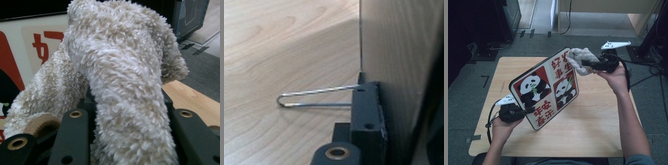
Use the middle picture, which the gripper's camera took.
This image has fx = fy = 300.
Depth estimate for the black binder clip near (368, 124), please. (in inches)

3.3 inches

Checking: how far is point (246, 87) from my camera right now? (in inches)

10.2 inches

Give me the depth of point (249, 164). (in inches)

8.4 inches

